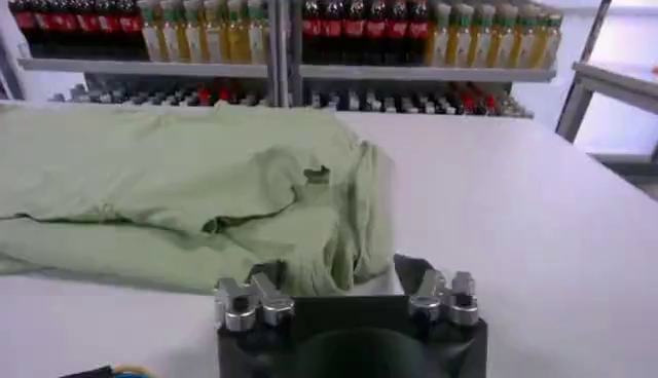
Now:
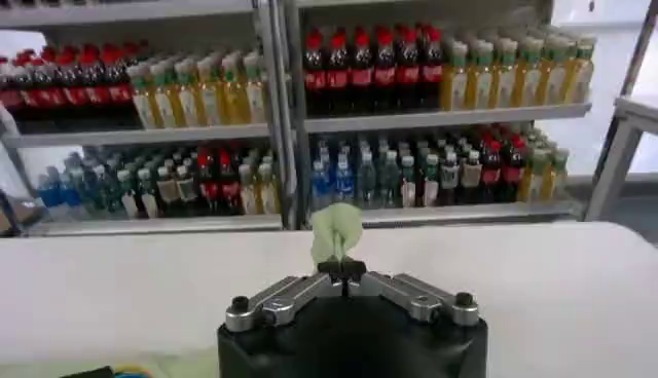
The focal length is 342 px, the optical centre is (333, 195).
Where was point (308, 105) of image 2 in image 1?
[304, 51]
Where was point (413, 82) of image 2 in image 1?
[401, 37]
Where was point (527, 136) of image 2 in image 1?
[501, 101]
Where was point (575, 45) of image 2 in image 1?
[546, 16]
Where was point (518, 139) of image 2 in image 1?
[492, 99]
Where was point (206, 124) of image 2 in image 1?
[208, 61]
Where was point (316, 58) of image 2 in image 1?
[314, 6]
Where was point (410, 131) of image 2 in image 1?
[396, 87]
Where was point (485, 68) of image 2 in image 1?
[466, 29]
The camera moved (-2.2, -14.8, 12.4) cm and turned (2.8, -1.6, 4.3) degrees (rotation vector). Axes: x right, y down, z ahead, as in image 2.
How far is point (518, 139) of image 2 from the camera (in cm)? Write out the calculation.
Same point in image 1: (492, 99)
Lens distortion: small
Without the rotation = (492, 99) rotated by (-2.8, 1.6, -4.3) degrees = (494, 104)
Shift in y = 104 - 139 = -35 px
Pixels from centre = 104 - 195 = -91 px
Depth = (focal length × move down - pixels from centre × move ahead) / shift = (342 × (-14.8) - (-91) × 12.4) / (-35) = (-5061.6 - (-1128.4)) / (-35) = -3933.2 / (-35) = 112.4 cm
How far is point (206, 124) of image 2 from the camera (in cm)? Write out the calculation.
Same point in image 1: (208, 61)
Lens distortion: small
Without the rotation = (208, 61) rotated by (-2.8, 1.6, -4.3) degrees = (212, 90)
Shift in y = 90 - 124 = -34 px
Pixels from centre = 90 - 195 = -105 px
Depth = (focal length × move down - pixels from centre × move ahead) / shift = (342 × (-14.8) - (-105) × 12.4) / (-34) = (-5061.6 - (-1302)) / (-34) = -3759.6 / (-34) = 110.6 cm
